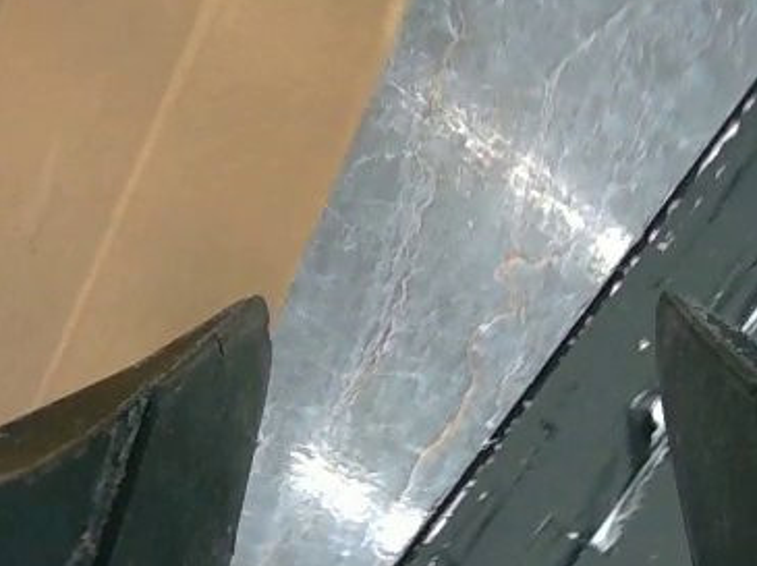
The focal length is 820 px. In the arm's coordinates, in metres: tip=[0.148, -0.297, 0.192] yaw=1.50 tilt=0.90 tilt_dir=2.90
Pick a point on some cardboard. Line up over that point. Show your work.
Cardboard: pixel (177, 71)
Spot straight below the gripper: (372, 262)
Error right in the image ≈ -0.058 m
Error up in the image ≈ 0.055 m
Image right, in the arm's axes = (cos(yaw), sin(yaw)) = (cos(1.50), sin(1.50)) = (0.071, 0.997)
Image up, in the arm's axes = (-sin(yaw), cos(yaw)) = (-0.997, 0.071)
Move = error right × image right + error up × image up = -0.058 × (0.071, 0.997) + 0.055 × (-0.997, 0.071) = (-0.059, -0.054) m
Target = tip + move = (0.148, -0.297) + (-0.059, -0.054) = (0.089, -0.351) m
Length of the move = √((-0.059)² + (-0.054)²) = 0.080 m
Lined up to begin with (within 0.02 m)? 0.080 ≥ 0.02, so no
